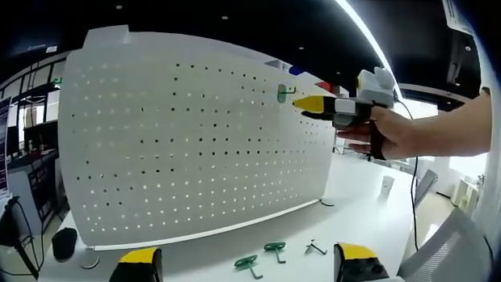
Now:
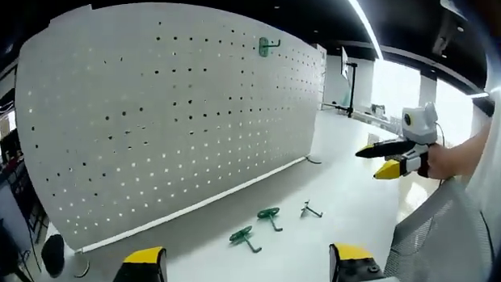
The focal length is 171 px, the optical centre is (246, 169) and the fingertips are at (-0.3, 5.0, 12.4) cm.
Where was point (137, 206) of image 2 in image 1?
[156, 222]
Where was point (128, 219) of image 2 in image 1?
[144, 232]
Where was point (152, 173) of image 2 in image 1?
[174, 196]
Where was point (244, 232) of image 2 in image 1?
[249, 260]
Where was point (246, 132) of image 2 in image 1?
[262, 172]
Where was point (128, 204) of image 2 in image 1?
[148, 218]
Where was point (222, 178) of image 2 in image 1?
[236, 211]
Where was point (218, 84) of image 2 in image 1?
[239, 126]
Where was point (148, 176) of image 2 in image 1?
[170, 198]
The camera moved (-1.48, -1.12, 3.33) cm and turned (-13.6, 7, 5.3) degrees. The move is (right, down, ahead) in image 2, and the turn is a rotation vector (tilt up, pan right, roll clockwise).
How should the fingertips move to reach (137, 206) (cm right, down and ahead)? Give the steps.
Match in image 1: (156, 222)
Lens distortion: too large to triangulate
Depth by eye ≈ 24.3 cm
Right of the camera ≈ -18.5 cm
Down from the camera ≈ 6.3 cm
Offset = (right, down, depth) − fingertips = (-18.5, 6.3, 24.3) − (-0.3, 5.0, 12.4) = (-18.2, 1.3, 11.9) cm
Between the fingers? no
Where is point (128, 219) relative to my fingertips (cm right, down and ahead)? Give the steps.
Match in image 1: (144, 232)
Lens distortion: too large to triangulate
Depth by eye ≈ 23.5 cm
Right of the camera ≈ -20.6 cm
Down from the camera ≈ 8.7 cm
Offset = (right, down, depth) − fingertips = (-20.6, 8.7, 23.5) − (-0.3, 5.0, 12.4) = (-20.3, 3.7, 11.1) cm
Between the fingers? no
